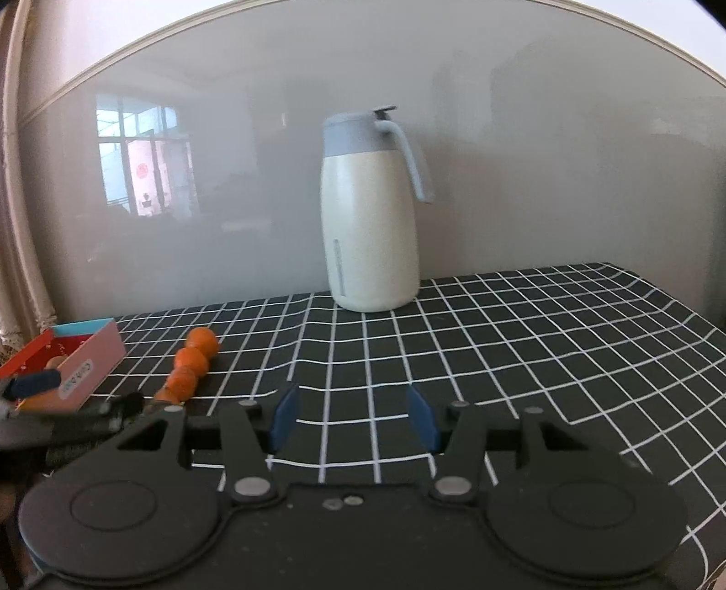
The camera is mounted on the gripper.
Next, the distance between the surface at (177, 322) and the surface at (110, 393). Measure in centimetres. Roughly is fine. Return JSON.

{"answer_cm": 20}

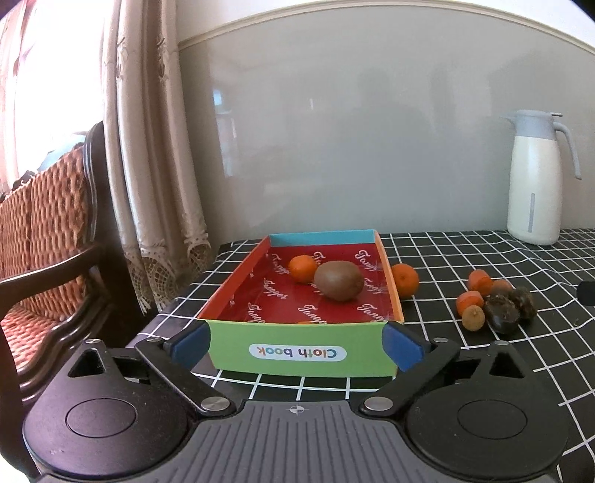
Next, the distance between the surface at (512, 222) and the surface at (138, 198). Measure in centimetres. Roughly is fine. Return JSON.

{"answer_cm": 79}

